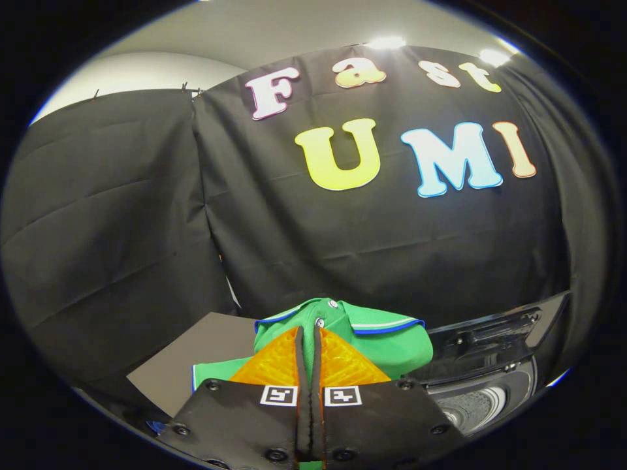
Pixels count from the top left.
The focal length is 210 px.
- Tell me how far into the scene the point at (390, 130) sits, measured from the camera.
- 715 mm
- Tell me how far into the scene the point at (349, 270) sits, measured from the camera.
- 866 mm
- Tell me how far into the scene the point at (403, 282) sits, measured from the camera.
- 801 mm
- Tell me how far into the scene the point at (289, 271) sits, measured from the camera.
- 945 mm
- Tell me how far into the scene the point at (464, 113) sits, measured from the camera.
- 568 mm
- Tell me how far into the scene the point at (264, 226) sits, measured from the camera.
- 906 mm
